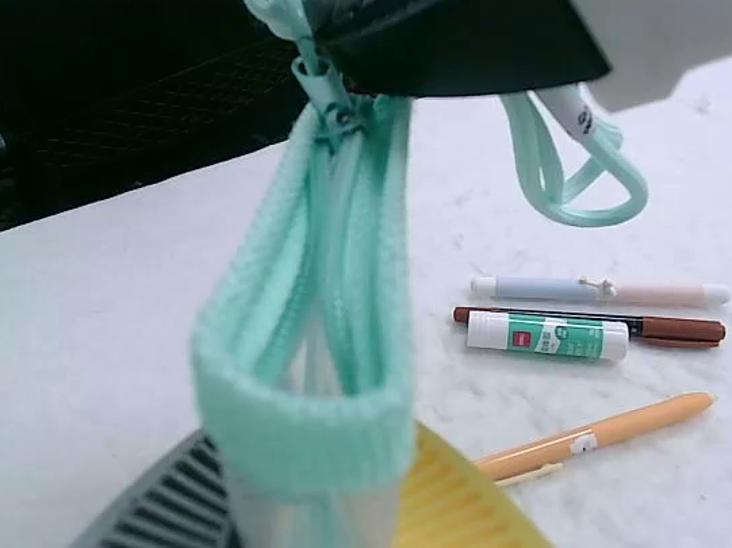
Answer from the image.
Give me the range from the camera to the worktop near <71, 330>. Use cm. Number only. 36.3
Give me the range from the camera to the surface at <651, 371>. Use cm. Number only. 31.7
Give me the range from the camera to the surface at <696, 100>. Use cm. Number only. 51.7
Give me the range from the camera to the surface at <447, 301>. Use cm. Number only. 36.3
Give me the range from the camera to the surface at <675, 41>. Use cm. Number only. 10.5
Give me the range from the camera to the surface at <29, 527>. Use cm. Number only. 27.2
